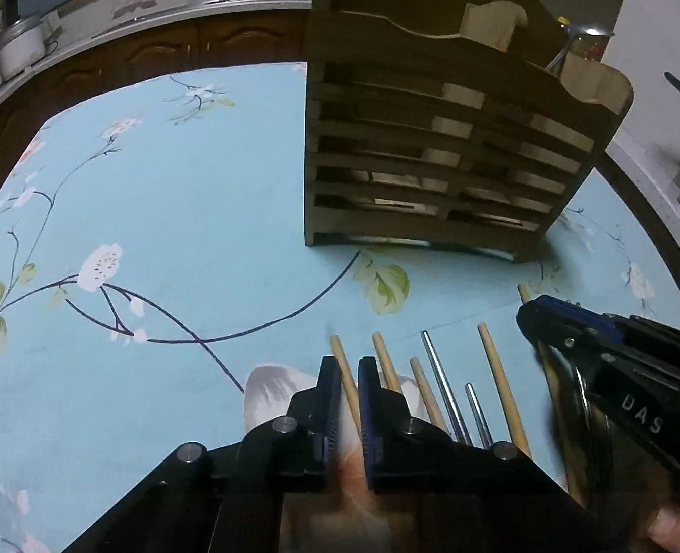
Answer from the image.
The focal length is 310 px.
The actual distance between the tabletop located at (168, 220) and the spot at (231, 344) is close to 90 millimetres.
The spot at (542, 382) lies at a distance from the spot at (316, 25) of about 185 millimetres.
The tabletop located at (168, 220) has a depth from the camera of 161 millimetres.
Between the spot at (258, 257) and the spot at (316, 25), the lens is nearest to the spot at (316, 25).
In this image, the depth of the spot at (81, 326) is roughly 116 millimetres.
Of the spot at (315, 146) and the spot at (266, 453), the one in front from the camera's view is the spot at (266, 453).
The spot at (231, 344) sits 125 millimetres from the camera.
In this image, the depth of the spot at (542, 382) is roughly 129 millimetres.
